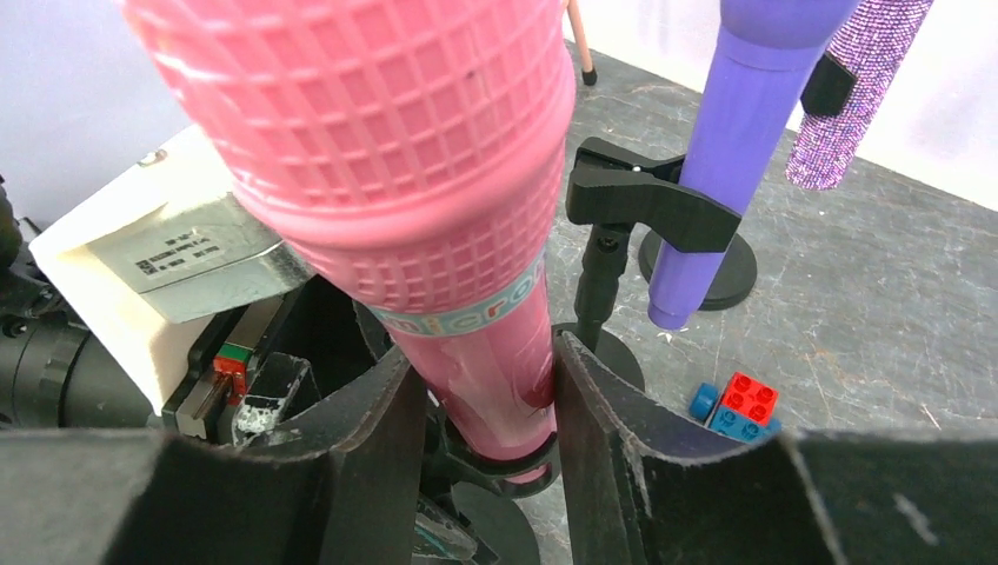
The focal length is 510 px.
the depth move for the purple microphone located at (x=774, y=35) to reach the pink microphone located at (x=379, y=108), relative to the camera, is closer
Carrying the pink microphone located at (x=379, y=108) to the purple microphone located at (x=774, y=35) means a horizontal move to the right in the frame.
